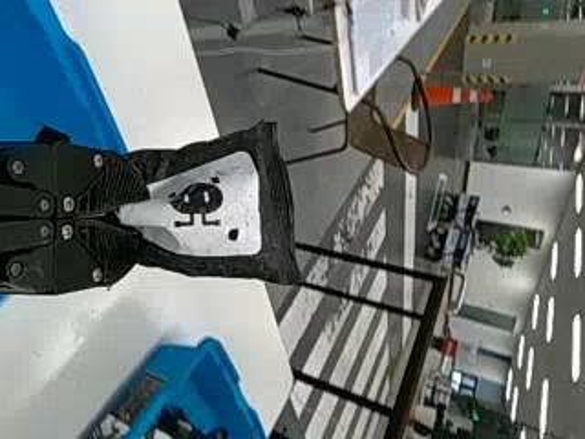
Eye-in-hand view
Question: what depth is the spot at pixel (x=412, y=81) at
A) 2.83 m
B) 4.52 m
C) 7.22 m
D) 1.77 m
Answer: B)

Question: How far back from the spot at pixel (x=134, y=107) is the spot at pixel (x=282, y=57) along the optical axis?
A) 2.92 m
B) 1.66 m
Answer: B)

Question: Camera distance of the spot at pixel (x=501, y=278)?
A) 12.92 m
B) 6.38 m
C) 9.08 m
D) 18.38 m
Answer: C)

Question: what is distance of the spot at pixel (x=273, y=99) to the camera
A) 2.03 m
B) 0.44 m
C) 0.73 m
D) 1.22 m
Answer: A)

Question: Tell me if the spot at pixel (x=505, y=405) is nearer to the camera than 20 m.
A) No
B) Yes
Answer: B)

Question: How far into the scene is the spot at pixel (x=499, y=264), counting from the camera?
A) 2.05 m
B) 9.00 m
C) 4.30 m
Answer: B)

